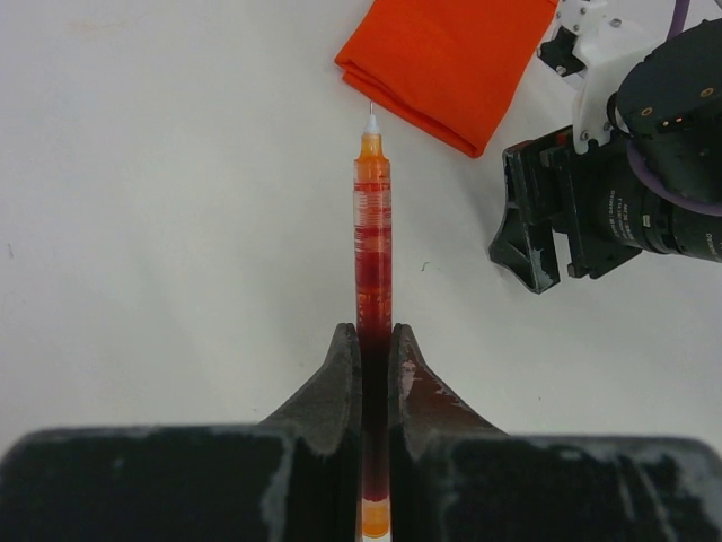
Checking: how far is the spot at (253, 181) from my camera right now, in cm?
That's 39.0cm.
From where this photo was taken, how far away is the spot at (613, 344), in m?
Close to 0.395m.
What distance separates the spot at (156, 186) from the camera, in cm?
Estimated at 37.6cm.
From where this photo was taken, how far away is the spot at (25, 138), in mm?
372mm or so.
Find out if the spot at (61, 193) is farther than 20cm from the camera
yes
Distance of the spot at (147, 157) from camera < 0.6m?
yes
